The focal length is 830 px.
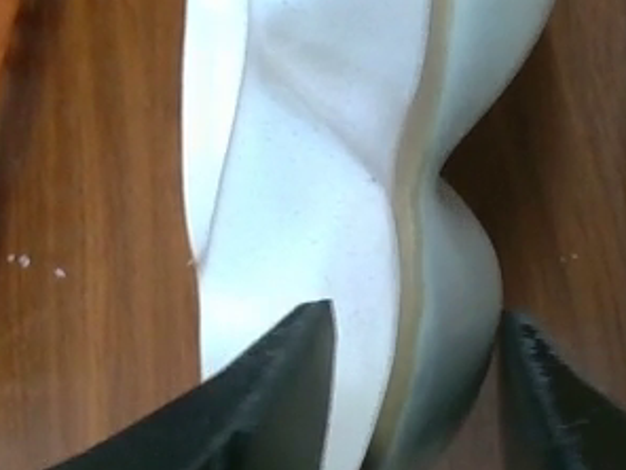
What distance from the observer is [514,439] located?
0.115 metres

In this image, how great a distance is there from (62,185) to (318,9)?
19.3 centimetres

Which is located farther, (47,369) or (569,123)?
(47,369)

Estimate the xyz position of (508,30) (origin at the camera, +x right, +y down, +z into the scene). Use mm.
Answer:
(23, -25, 96)

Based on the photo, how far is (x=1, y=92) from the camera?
13.80 inches

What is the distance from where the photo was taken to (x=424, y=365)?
0.342ft

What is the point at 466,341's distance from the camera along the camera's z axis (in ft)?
0.376

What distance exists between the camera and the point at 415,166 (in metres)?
0.100

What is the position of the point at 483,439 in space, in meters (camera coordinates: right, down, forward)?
(0.051, 0.061, 0.245)

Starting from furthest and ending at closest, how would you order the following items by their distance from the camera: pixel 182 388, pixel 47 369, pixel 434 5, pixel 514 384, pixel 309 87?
pixel 47 369 > pixel 182 388 > pixel 309 87 > pixel 514 384 > pixel 434 5

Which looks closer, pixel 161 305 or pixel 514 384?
pixel 514 384

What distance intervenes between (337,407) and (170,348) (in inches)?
6.58

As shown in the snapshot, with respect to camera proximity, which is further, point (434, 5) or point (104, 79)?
point (104, 79)

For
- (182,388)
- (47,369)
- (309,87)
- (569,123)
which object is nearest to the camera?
(309,87)

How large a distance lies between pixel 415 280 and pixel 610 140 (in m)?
0.147

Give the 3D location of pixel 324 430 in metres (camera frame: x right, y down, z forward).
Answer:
(0.002, 0.032, 0.139)

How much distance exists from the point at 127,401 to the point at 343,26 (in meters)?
0.200

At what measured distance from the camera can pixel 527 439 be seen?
0.099 meters

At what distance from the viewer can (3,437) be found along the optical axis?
1.142 feet

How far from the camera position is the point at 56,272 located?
13.16 inches

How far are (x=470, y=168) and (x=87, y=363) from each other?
166 mm

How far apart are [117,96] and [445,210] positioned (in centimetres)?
23.3

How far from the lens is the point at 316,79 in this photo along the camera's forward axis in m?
0.166
